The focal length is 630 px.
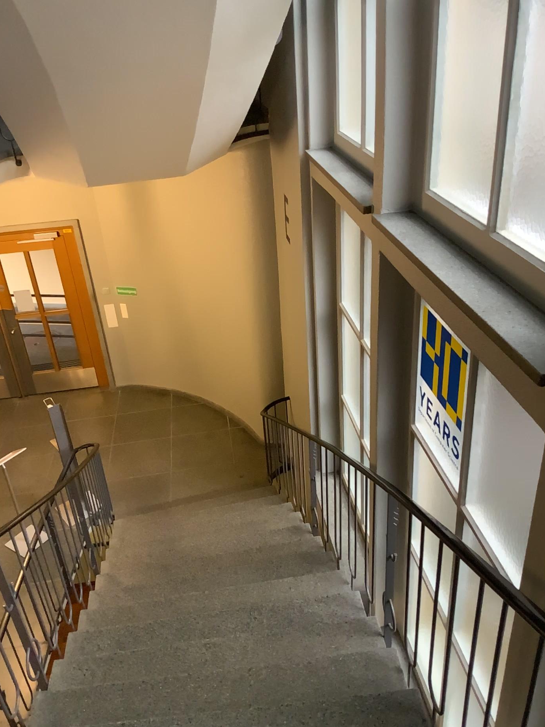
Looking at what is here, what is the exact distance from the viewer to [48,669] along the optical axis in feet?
9.97

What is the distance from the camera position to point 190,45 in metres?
2.85

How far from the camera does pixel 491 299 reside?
2.00 m

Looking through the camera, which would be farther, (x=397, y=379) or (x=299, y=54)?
(x=299, y=54)

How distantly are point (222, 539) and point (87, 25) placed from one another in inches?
142

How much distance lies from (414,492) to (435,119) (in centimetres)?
196

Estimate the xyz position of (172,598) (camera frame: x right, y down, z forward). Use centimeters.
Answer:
(-60, 142, 381)

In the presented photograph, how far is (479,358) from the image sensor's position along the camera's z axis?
6.36 feet

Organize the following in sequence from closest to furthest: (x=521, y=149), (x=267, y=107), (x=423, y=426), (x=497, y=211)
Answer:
(x=521, y=149)
(x=497, y=211)
(x=423, y=426)
(x=267, y=107)

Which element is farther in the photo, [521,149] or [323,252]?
[323,252]

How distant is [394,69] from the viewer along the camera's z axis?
2589 millimetres

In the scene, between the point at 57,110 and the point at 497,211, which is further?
the point at 57,110

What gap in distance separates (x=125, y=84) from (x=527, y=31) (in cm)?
198

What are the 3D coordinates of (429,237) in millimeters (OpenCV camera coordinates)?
(652, -521, 2587)

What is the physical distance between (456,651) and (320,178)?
2973mm

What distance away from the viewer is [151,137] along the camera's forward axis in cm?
390

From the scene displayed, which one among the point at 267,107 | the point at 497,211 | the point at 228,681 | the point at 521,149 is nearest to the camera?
the point at 521,149

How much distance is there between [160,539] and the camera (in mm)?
4946

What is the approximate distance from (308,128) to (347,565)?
115 inches

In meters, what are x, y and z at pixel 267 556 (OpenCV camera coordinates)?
(-0.04, 1.34, 4.38)

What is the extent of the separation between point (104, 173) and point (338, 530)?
300 centimetres

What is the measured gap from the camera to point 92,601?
12.6 ft

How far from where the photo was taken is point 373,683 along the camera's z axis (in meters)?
2.59
